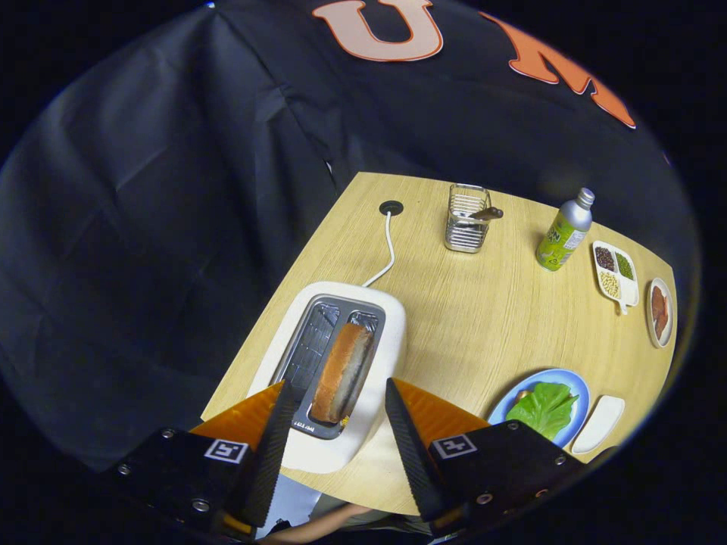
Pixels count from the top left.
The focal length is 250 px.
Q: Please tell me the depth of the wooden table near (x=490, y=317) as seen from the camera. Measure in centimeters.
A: 37.7 centimeters.
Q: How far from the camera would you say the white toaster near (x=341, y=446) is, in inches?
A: Maybe 6.4 inches.
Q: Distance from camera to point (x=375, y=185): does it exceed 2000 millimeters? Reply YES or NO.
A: NO
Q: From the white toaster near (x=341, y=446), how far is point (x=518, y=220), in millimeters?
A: Around 585 millimeters, point to point.
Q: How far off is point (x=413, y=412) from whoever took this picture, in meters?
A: Roughly 0.099 meters.
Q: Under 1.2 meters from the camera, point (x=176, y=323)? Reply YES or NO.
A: YES
